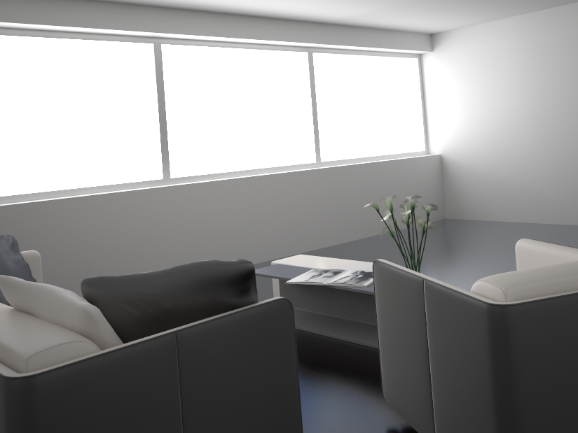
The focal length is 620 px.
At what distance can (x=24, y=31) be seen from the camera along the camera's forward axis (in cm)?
492

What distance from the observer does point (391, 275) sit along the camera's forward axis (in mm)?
2485

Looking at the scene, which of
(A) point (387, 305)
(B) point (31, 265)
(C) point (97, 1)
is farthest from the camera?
(C) point (97, 1)

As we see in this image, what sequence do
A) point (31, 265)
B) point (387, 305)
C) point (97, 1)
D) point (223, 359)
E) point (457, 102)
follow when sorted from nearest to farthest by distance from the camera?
point (223, 359), point (387, 305), point (31, 265), point (97, 1), point (457, 102)

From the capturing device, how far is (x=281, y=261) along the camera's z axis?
15.2 feet

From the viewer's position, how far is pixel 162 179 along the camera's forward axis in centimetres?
580

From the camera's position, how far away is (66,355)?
1.70 m

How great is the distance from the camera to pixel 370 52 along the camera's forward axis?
298 inches

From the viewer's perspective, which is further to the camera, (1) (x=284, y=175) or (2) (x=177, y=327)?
(1) (x=284, y=175)

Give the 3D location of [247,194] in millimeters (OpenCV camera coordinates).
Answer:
(-410, -227, 6189)

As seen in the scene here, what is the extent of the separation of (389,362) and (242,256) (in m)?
3.68

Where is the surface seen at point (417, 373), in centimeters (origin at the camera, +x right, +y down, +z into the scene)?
(47, 57, 237)

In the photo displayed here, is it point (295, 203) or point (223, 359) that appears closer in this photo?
point (223, 359)

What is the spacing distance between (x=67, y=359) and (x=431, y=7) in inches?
222

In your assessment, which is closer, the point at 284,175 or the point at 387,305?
the point at 387,305

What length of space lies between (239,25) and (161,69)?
0.93 metres

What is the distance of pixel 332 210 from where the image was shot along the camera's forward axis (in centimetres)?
695

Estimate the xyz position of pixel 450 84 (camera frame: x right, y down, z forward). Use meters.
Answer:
(2.13, -1.73, 7.93)

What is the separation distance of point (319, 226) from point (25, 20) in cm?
359

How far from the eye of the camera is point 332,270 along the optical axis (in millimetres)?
4078

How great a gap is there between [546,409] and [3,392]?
1.48 metres

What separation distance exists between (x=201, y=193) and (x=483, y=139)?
12.6 feet

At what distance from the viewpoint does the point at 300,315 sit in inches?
168
